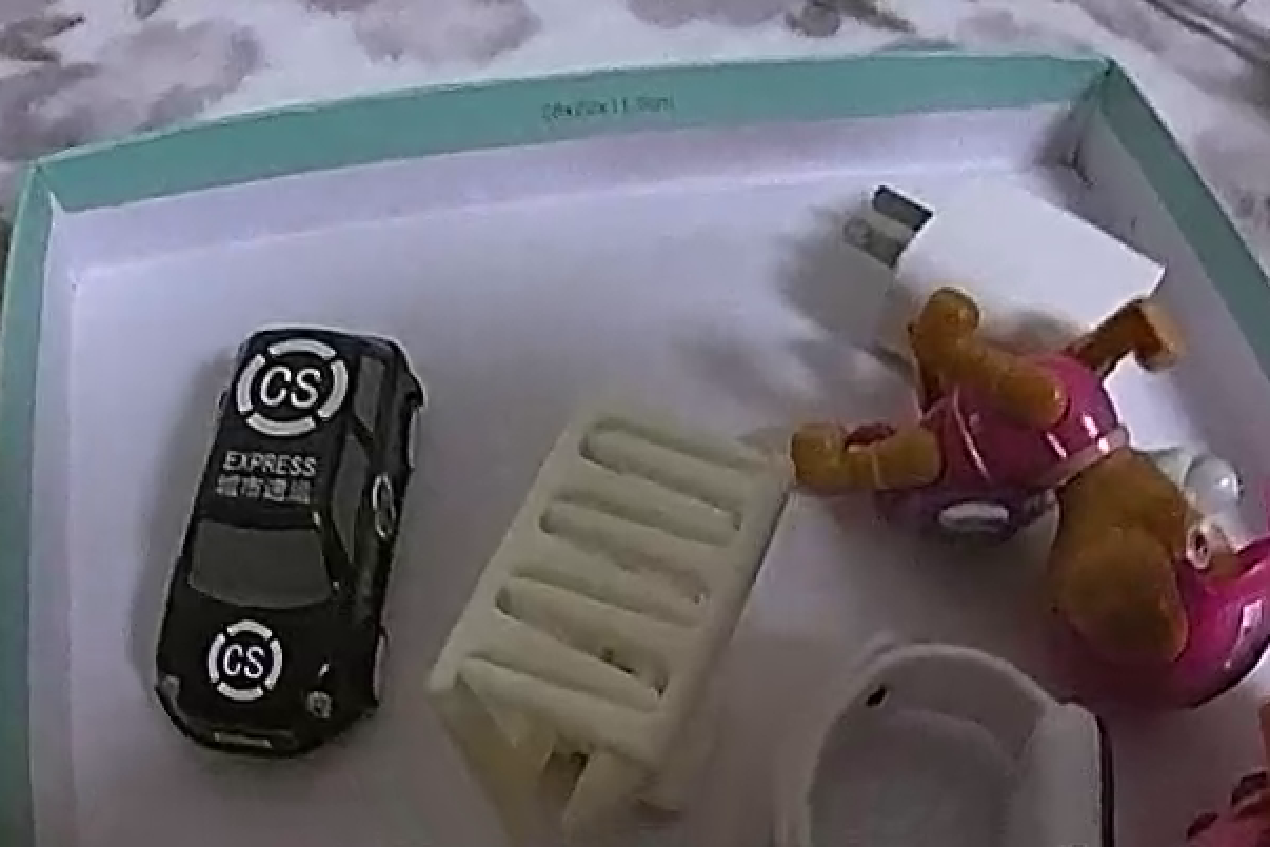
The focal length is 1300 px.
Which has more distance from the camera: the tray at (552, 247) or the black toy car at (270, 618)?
The tray sits farther back.
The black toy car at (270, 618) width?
1.3 inches or so.
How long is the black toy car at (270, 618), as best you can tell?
around 2.6 inches
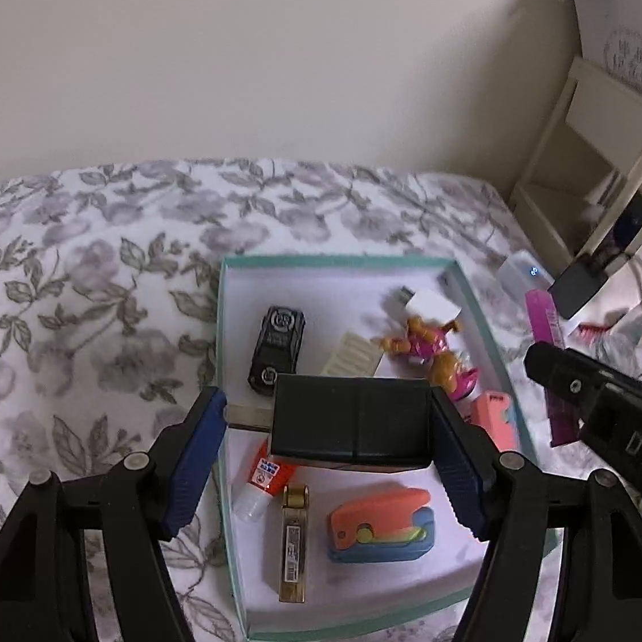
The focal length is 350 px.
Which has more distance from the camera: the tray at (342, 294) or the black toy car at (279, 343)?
The tray sits farther back.
